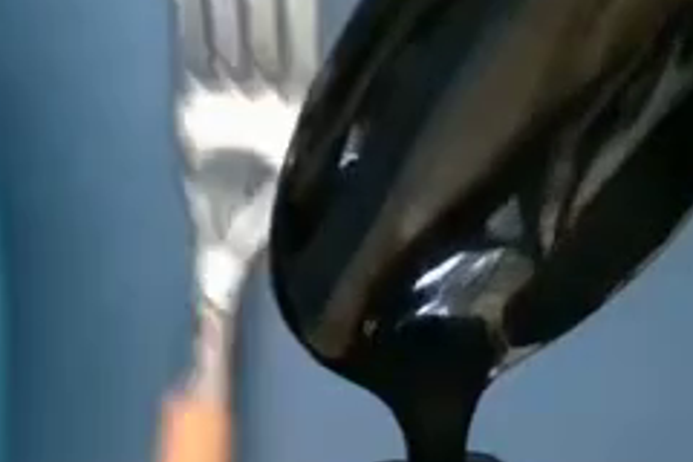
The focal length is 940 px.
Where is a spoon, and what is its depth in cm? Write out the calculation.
Pixel: (550, 73)
Edge pixels: (351, 26), (671, 235)
Span in the image = √((671 − 351)² + (235 − 26)²) = 382 px
Real span ≈ 3.9 cm
Depth = focal length × real span ÷ span in the image = 940 × 3.9 ÷ 382 = 9.6 cm
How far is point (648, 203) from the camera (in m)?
0.096
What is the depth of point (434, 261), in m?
0.095
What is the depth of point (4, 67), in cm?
16.6
